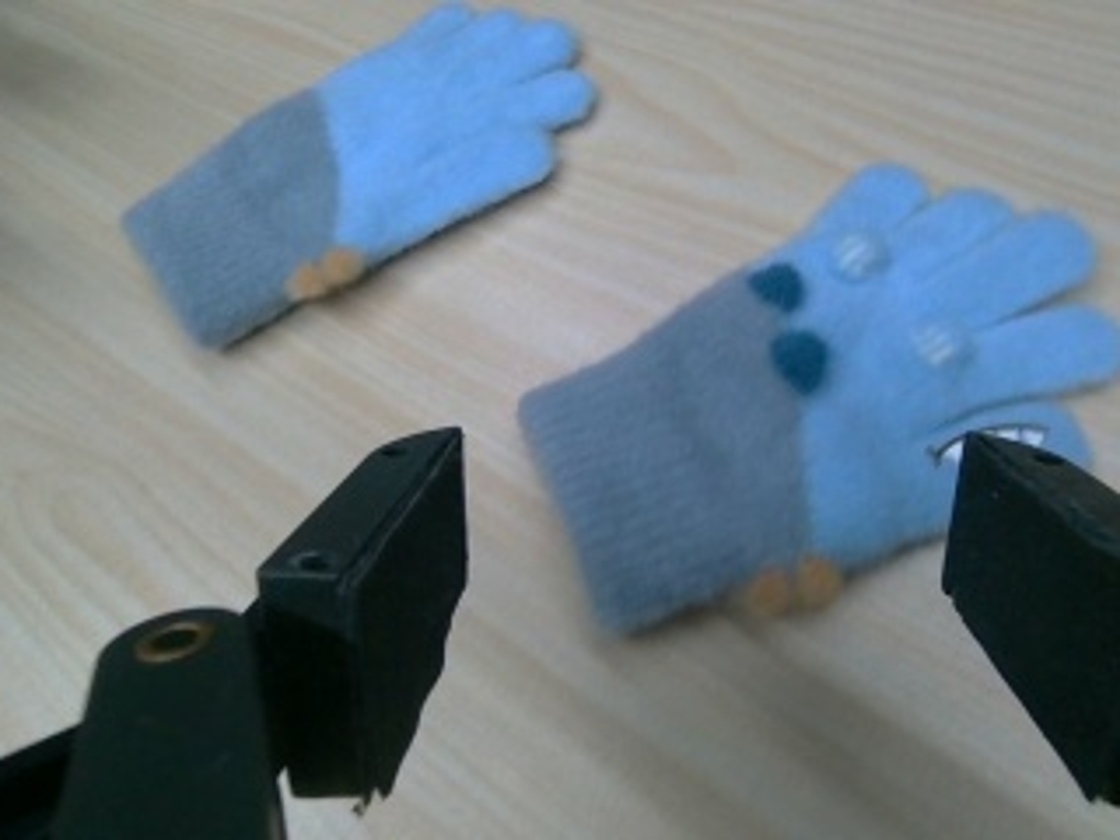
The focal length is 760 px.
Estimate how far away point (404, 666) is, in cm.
7.5
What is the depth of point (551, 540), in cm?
16.4
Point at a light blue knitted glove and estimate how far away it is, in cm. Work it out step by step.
Position in the image: (407, 141)
Edges: (165, 285), (575, 43)
Apparent span = sqrt((575 - 165)^2 + (285 - 43)^2) = 476 px
Physical span: about 13.3 cm
Depth = focal length * physical span / apparent span = 760 * 13.3 / 476 = 21.2 cm
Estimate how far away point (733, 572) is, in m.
0.144
